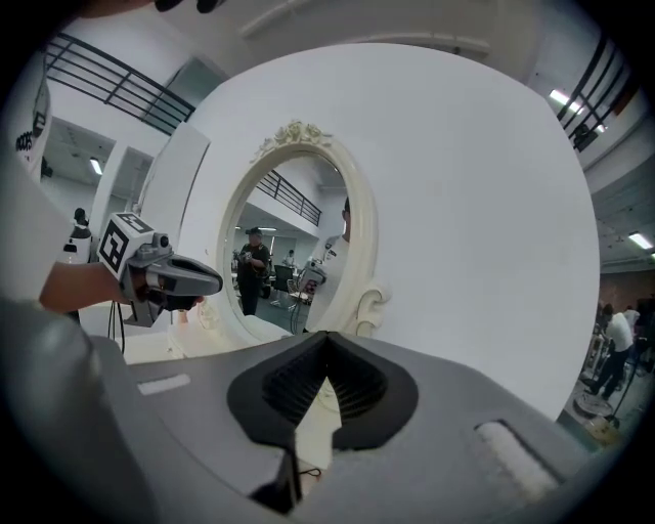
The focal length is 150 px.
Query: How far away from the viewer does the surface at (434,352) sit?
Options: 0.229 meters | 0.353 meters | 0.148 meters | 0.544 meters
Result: 0.229 meters
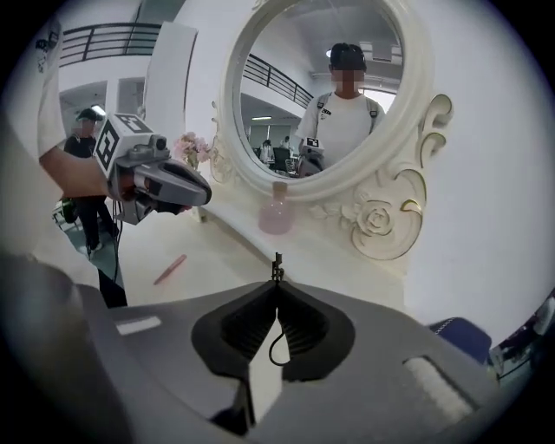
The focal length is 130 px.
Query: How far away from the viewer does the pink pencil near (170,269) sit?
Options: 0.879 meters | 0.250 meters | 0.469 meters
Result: 0.250 meters
